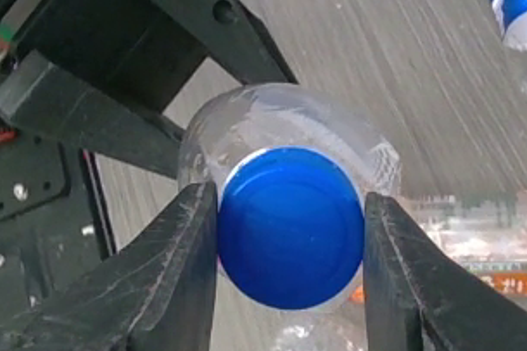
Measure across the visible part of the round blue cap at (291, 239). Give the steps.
True size: about 3.1 cm
Edge pixels: (291, 147), (291, 308)
Size in pixels = 308 - 147 = 161 px
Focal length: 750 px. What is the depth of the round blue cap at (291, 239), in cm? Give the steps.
Depth = focal length * true size / size in pixels = 750 * 3.1 / 161 = 14.4 cm
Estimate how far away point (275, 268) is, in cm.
14.3
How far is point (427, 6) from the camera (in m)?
0.553
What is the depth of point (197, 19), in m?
0.241
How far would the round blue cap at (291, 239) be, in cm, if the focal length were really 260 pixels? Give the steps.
Depth = focal length * true size / size in pixels = 260 * 3.1 / 161 = 5.0 cm
